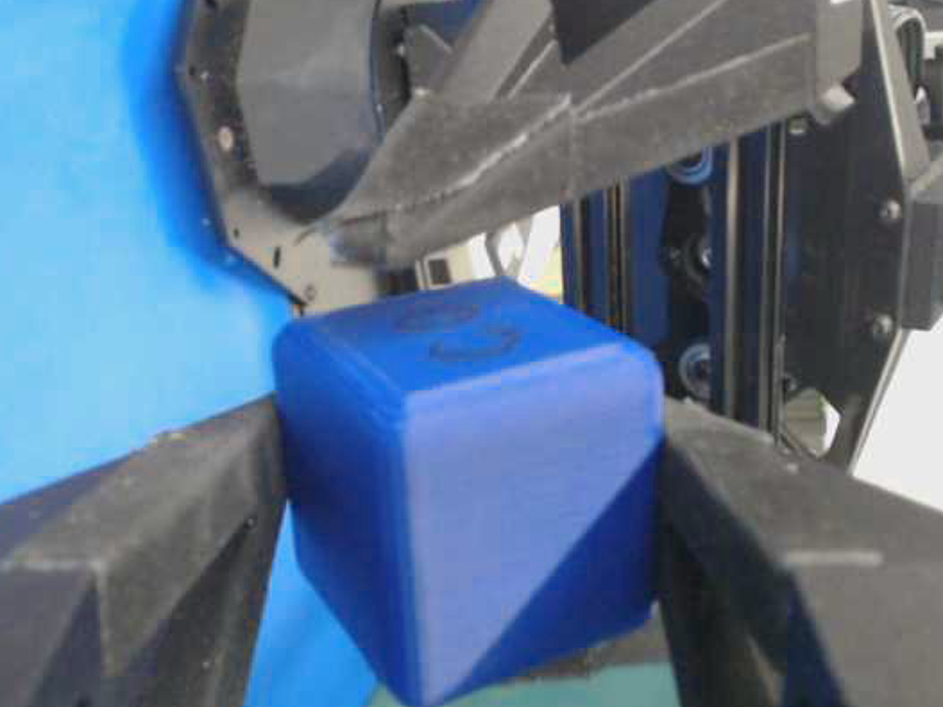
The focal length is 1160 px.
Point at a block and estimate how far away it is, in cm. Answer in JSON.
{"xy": [469, 496], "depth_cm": 13.0}
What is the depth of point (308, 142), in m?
0.554
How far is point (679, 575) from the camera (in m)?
0.140
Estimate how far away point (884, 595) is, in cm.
8.9
